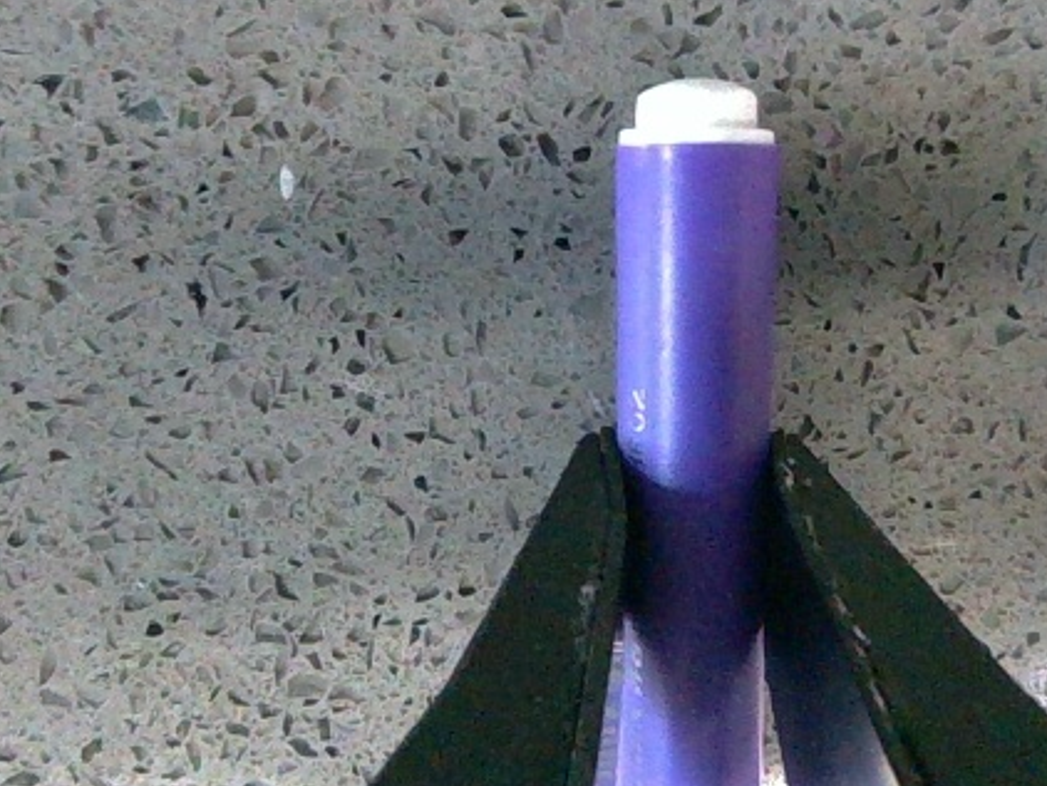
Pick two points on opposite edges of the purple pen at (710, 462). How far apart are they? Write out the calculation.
True size ≈ 1.2 cm
Endpoints: (627, 462), (764, 462)
Apparent size = 764 - 627 = 137 px
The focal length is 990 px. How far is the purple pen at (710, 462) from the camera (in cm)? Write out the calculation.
Depth = focal length × true size / apparent size = 990 × 1.2 / 137 = 8.7 cm
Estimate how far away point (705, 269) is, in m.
0.09
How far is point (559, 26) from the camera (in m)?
0.10
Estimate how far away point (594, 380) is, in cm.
10.7
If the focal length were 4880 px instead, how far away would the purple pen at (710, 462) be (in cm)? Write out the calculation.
Depth = focal length × true size / apparent size = 4880 × 1.2 / 137 = 42.7 cm
